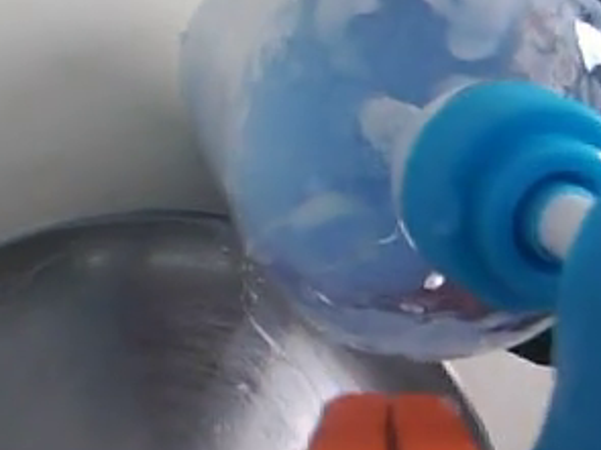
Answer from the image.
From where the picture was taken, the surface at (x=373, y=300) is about 16 centimeters away.
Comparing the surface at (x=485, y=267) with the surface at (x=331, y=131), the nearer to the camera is the surface at (x=485, y=267).
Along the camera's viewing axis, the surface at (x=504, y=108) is 13 centimeters out.
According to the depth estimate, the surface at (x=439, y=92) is 15 centimeters from the camera.
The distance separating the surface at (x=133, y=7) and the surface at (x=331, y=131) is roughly 21 centimeters.
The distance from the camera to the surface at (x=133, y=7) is 35 centimeters.
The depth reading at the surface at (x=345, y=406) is 11 centimeters.
